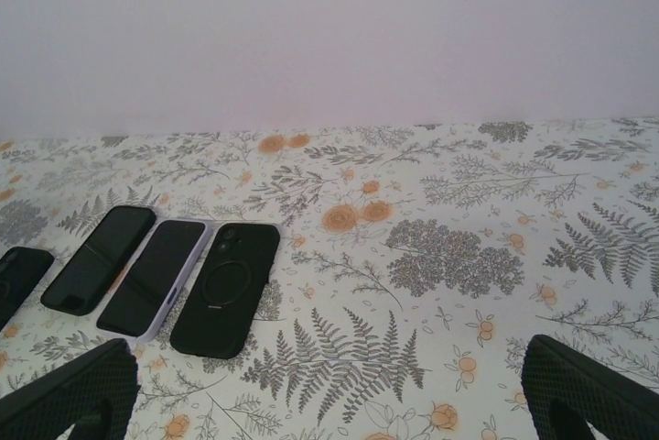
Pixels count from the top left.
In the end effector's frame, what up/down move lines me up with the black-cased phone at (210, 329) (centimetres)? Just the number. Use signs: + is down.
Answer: 18.0
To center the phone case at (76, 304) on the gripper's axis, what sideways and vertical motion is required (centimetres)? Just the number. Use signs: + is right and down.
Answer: [-28.4, 19.4]
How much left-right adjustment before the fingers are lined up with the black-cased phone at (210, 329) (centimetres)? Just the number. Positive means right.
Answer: -11.6
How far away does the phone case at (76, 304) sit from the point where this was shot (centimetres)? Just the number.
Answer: 43.0
